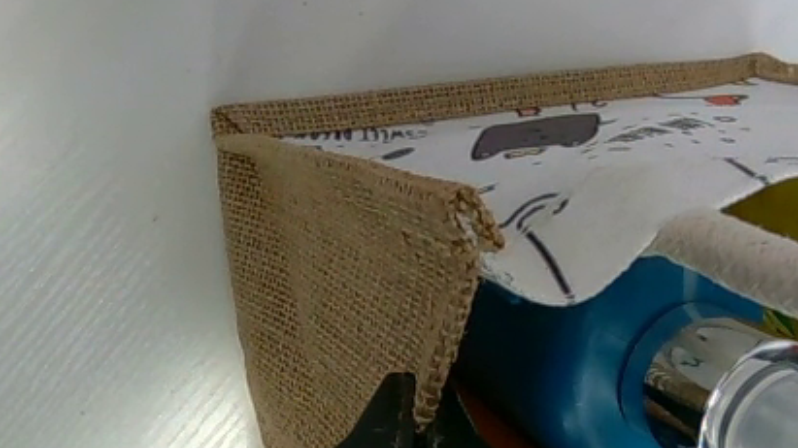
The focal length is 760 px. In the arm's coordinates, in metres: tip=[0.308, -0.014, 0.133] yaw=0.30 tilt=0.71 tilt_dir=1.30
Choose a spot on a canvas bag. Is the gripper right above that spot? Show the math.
Canvas bag: at (344, 266)
Going straight down, the gripper lands at: (272, 262)
Gap right in the picture: about -0.010 m (measured in the arm's xy plane; from this camera angle, the point appears right of the landing spot)
Gap up in the picture: about 0.024 m
Picture right, in the arm's axes = (cos(yaw), sin(yaw)) = (cos(0.30), sin(0.30)) = (0.955, 0.296)
Picture up, in the arm's axes = (-sin(yaw), cos(yaw)) = (-0.296, 0.955)
Move = gap right * picture right + gap up * picture up = -0.010 * (0.955, 0.296) + 0.024 * (-0.296, 0.955) = (-0.017, 0.020) m
Goal = tip + move = (0.308, -0.014) + (-0.017, 0.020) = (0.291, 0.006) m
Distance to move = sqrt((-0.017)^2 + 0.020^2) = 0.026 m
Lined up (within 0.02 m)? 0.026 >= 0.02, so no
